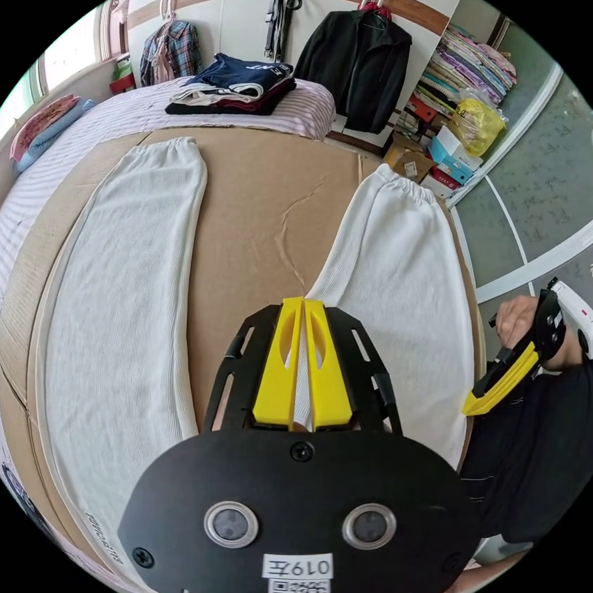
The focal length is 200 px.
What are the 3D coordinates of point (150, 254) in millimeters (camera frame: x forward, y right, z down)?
(239, -216, -63)

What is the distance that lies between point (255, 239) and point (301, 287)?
97 mm

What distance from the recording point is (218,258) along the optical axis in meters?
0.255

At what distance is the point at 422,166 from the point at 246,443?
2216 millimetres

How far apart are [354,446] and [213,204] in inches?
13.47

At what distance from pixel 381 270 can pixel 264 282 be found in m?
0.177

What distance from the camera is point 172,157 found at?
29.6 centimetres

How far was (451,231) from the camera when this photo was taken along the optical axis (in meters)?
0.355

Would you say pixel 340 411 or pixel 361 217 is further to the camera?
pixel 361 217

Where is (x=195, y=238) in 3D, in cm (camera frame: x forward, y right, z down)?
(26.0, -14.8, -8.6)

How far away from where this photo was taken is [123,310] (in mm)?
207

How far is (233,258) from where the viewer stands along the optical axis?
10.16 inches

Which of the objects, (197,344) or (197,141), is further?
(197,141)

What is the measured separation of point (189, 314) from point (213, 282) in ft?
0.172

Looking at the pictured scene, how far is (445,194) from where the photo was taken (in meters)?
1.592

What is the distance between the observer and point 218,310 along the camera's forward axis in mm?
232

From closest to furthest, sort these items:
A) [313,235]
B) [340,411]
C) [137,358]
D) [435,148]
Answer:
[340,411] < [137,358] < [313,235] < [435,148]

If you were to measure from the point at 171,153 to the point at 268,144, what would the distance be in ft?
0.695

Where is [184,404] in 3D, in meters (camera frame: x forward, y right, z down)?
(0.184, -0.129, 0.125)

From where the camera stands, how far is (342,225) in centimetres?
28.9

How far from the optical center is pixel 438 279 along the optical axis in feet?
1.019

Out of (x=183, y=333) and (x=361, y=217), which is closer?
(x=183, y=333)

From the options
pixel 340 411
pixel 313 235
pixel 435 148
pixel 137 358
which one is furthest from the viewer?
pixel 435 148
